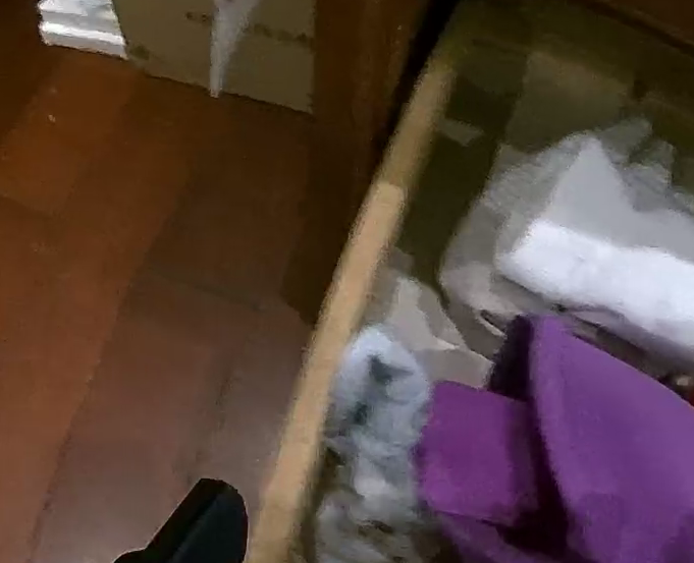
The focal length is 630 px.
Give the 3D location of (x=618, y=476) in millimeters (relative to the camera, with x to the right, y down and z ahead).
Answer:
(64, 48, 136)

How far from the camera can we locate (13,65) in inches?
24.63

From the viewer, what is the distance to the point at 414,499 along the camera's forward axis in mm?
182

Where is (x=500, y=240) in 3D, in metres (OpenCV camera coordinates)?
(0.052, -0.014, 0.211)

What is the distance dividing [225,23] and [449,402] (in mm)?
195

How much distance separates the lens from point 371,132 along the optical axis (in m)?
0.252

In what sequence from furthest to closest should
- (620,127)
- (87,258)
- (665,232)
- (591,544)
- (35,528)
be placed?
(87,258)
(35,528)
(620,127)
(665,232)
(591,544)

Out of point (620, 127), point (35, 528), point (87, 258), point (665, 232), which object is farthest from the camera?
point (87, 258)

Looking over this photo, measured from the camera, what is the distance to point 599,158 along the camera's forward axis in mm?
185

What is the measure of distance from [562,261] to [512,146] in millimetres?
113

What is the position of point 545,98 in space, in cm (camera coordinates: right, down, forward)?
(9.5, -9.2, 29.2)

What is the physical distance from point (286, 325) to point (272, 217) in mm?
100

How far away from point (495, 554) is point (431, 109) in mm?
145

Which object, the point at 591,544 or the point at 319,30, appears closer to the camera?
the point at 591,544

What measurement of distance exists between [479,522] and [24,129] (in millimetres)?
627

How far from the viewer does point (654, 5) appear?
138 millimetres

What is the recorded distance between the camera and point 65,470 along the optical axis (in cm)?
47.6

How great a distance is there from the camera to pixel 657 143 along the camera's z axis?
0.227 m

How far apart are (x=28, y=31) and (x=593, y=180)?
2.333ft

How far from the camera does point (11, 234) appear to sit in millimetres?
551

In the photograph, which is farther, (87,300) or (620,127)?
(87,300)

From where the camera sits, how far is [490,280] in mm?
215

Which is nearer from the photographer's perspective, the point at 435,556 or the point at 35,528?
the point at 435,556
